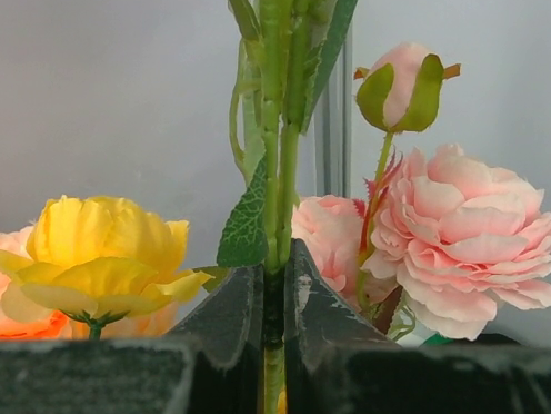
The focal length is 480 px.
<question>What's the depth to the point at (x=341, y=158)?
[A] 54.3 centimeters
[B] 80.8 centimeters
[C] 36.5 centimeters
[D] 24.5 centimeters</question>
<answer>A</answer>
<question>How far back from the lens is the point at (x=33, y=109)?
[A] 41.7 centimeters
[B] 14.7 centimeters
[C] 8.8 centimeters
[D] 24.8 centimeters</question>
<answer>D</answer>
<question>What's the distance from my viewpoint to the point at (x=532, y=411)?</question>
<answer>3.1 centimeters</answer>
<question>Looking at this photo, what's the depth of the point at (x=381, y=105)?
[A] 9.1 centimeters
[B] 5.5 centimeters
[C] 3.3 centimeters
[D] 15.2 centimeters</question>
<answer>D</answer>
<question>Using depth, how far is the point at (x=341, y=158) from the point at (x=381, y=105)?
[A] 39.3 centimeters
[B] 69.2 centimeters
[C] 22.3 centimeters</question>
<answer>A</answer>
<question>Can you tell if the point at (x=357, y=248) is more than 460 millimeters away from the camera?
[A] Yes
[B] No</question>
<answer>B</answer>
